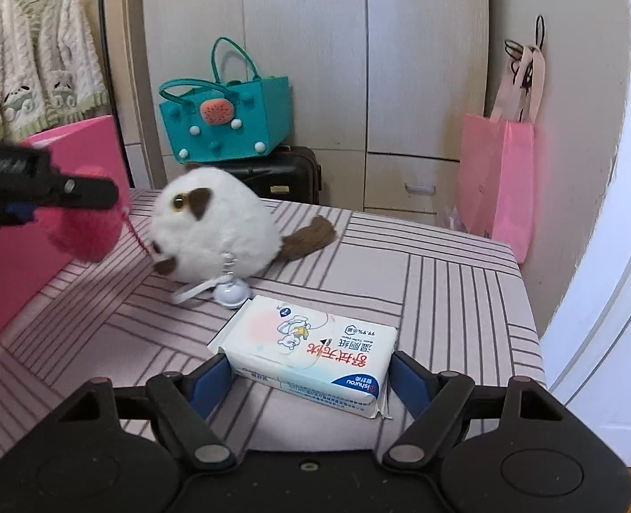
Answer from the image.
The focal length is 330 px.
- In this picture, how far from the camera is the surface at (404, 335)?
- 18 centimetres
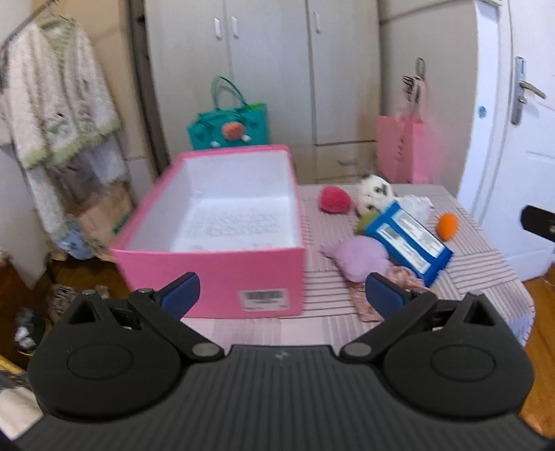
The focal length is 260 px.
- In this picture, how far from the camera is the surface at (269, 64)?
- 98 centimetres
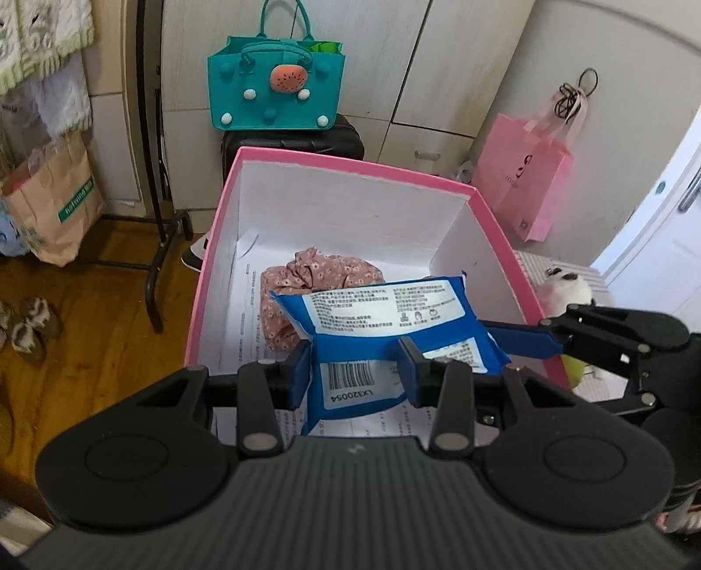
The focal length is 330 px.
- In this picture, how far from the camera is the surface at (136, 266)?
- 82 centimetres
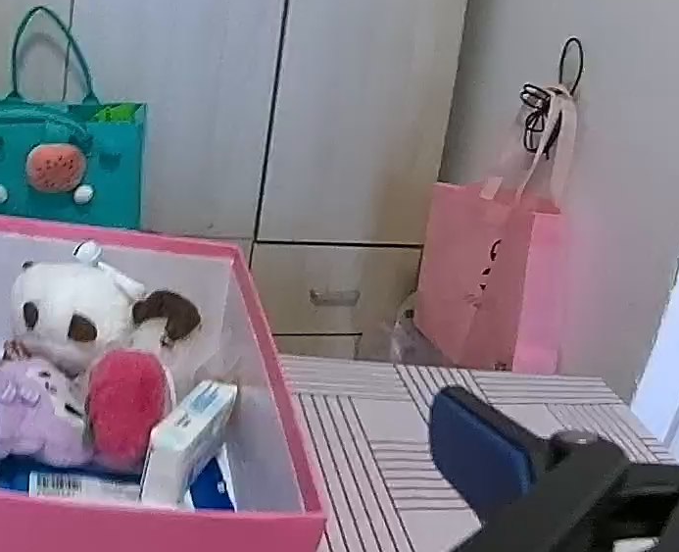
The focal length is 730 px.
- In this picture, how far from the camera is the surface at (177, 76)?
- 114 centimetres
